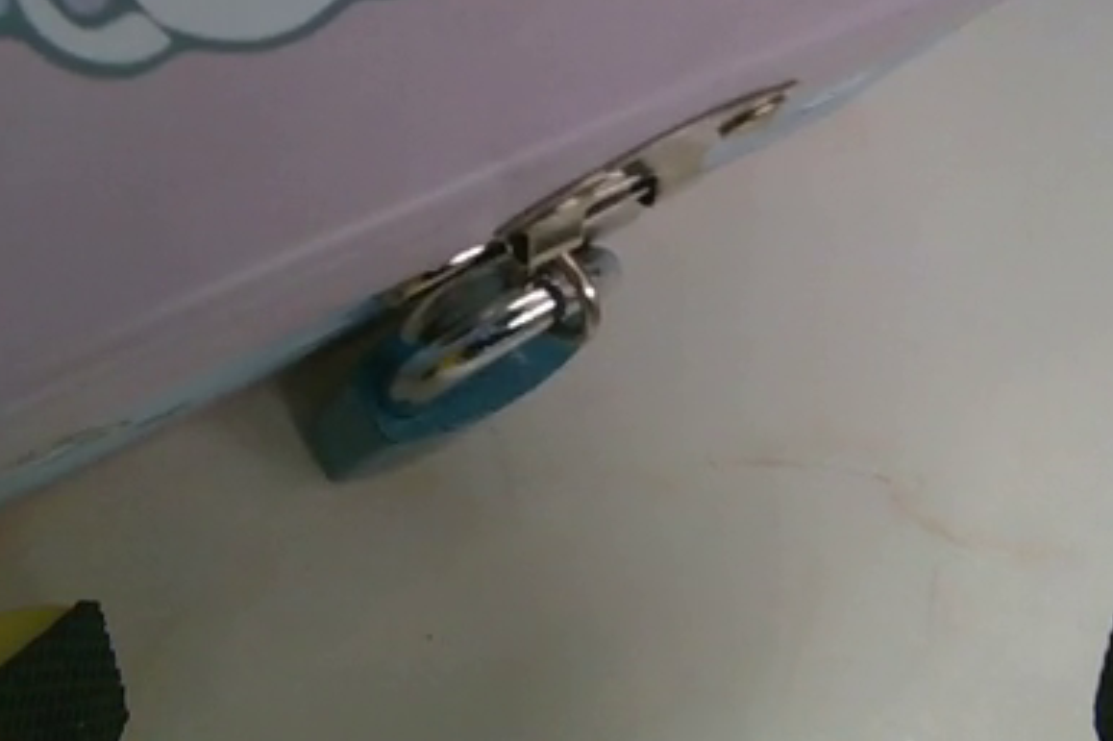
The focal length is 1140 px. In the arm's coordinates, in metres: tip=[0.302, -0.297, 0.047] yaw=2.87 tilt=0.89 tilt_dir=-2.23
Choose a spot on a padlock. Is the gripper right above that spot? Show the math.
Padlock: at (445, 376)
Going straight down, the gripper lands at: (480, 663)
Gap right in the picture ≈ -0.016 m
Gap up in the picture ≈ 0.021 m
Picture right, in the arm's axes = (cos(yaw), sin(yaw)) = (cos(2.87), sin(2.87)) = (-0.963, 0.268)
Picture up, in the arm's axes = (-sin(yaw), cos(yaw)) = (-0.268, -0.963)
Move = gap right · picture right + gap up · picture up = -0.016 · (-0.963, 0.268) + 0.021 · (-0.268, -0.963) = (0.010, -0.025) m
Goal = tip + move = (0.302, -0.297) + (0.010, -0.025) = (0.312, -0.322) m
Length of the move = √(0.010² + (-0.025)²) = 0.027 m
Lined up (within 0.02 m)? 0.027 ≥ 0.02, so no
